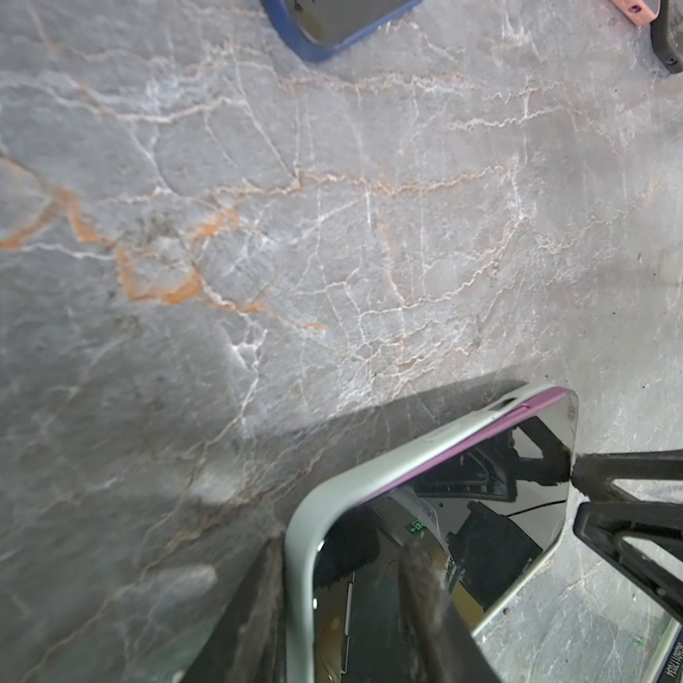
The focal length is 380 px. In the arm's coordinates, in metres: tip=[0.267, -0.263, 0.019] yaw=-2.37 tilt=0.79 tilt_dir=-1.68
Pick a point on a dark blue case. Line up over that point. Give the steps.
Dark blue case: at (311, 50)
Where the gripper would land: (331, 554)
Error right in the image ≈ -0.002 m
Error up in the image ≈ 0.120 m
Image right, in the arm's axes = (cos(yaw), sin(yaw)) = (cos(-2.37), sin(-2.37)) = (-0.717, -0.697)
Image up, in the arm's axes = (-sin(yaw), cos(yaw)) = (0.697, -0.717)
Move = error right × image right + error up × image up = -0.002 × (-0.717, -0.697) + 0.120 × (0.697, -0.717) = (0.085, -0.085) m
Target = tip + move = (0.267, -0.263) + (0.085, -0.085) = (0.352, -0.348) m
Distance to move = √(0.085² + (-0.085)²) = 0.120 m
Already lined up (within 0.02 m)? 0.120 ≥ 0.02, so no
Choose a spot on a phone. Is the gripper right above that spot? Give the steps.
Phone: at (672, 34)
Where the gripper would land: (331, 554)
Error right in the image ≈ 0.324 m
Error up in the image ≈ 0.268 m
Image right, in the arm's axes = (cos(yaw), sin(yaw)) = (cos(-2.37), sin(-2.37)) = (-0.717, -0.697)
Image up, in the arm's axes = (-sin(yaw), cos(yaw)) = (0.697, -0.717)
Move = error right × image right + error up × image up = 0.324 × (-0.717, -0.697) + 0.268 × (0.697, -0.717) = (-0.046, -0.418) m
Target = tip + move = (0.267, -0.263) + (-0.046, -0.418) = (0.221, -0.681) m
Distance to move = √((-0.046)² + (-0.418)²) = 0.421 m
Lined up (within 0.02 m)? 0.421 ≥ 0.02, so no
